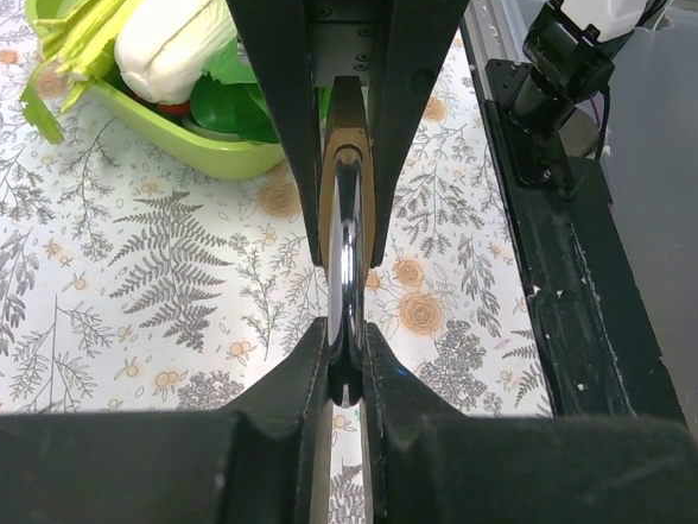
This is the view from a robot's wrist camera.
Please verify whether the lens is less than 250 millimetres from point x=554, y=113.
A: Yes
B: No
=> B: No
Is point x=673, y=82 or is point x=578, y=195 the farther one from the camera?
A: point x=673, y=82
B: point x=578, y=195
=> A: point x=673, y=82
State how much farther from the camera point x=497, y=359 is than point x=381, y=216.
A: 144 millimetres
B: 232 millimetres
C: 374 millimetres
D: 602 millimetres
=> B: 232 millimetres
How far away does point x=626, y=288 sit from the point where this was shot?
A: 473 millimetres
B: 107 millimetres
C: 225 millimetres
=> A: 473 millimetres
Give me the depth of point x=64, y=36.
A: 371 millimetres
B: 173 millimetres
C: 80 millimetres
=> A: 371 millimetres
